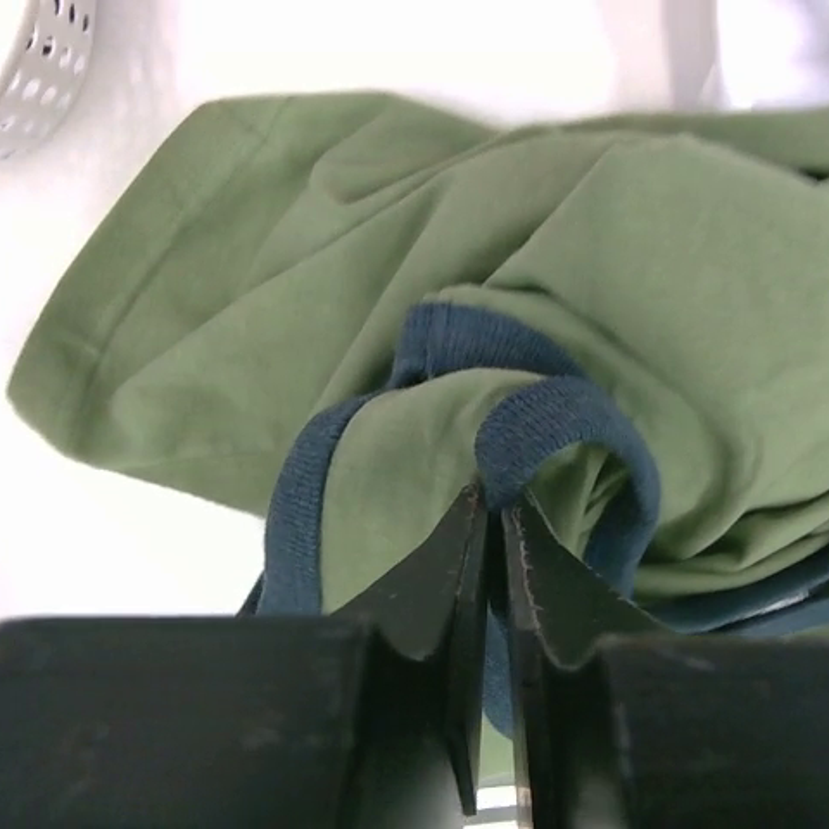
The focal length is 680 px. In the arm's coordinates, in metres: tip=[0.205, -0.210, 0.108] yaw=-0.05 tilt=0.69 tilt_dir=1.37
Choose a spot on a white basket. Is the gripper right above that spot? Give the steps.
White basket: at (7, 68)
Going straight down, the gripper lands at: (495, 502)
Error right in the image ≈ -0.097 m
Error up in the image ≈ 0.091 m
Image right, in the arm's axes = (cos(yaw), sin(yaw)) = (cos(-0.05), sin(-0.05)) = (0.999, -0.050)
Image up, in the arm's axes = (-sin(yaw), cos(yaw)) = (0.050, 0.999)
Move = error right · image right + error up · image up = -0.097 · (0.999, -0.050) + 0.091 · (0.050, 0.999) = (-0.092, 0.096) m
Target = tip + move = (0.205, -0.210) + (-0.092, 0.096) = (0.113, -0.114) m
Length of the move = √((-0.092)² + 0.096²) = 0.133 m
Lined up (within 0.02 m)? 0.133 ≥ 0.02, so no
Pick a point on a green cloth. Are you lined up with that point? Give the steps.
Green cloth: at (795, 292)
Going straight down, the gripper lands at: (495, 502)
Error right in the image ≈ 0.071 m
Error up in the image ≈ 0.045 m
Image right, in the arm's axes = (cos(yaw), sin(yaw)) = (cos(-0.05), sin(-0.05)) = (0.999, -0.050)
Image up, in the arm's axes = (-sin(yaw), cos(yaw)) = (0.050, 0.999)
Move = error right · image right + error up · image up = 0.071 · (0.999, -0.050) + 0.045 · (0.050, 0.999) = (0.073, 0.041) m
Target = tip + move = (0.205, -0.210) + (0.073, 0.041) = (0.278, -0.169) m
Length of the move = √(0.073² + 0.041²) = 0.084 m
Lined up (within 0.02 m)? 0.084 ≥ 0.02, so no
